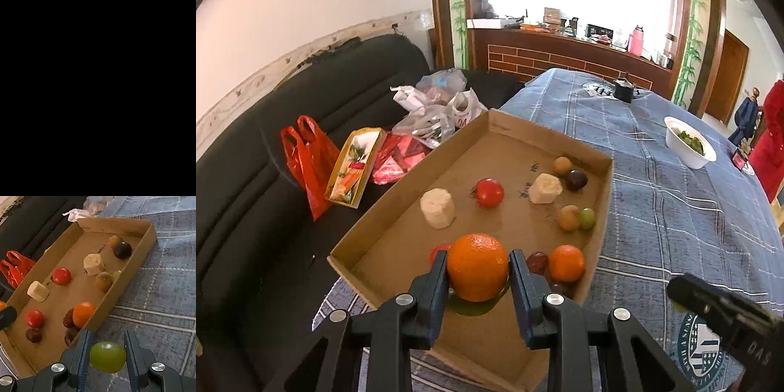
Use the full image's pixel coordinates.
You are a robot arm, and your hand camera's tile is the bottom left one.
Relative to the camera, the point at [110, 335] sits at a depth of 217 mm.
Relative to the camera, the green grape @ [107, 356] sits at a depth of 109 mm.
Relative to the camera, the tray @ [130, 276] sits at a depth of 243 mm.
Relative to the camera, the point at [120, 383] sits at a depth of 172 mm.
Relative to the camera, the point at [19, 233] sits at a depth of 1039 mm.
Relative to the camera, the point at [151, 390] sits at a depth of 67 mm.
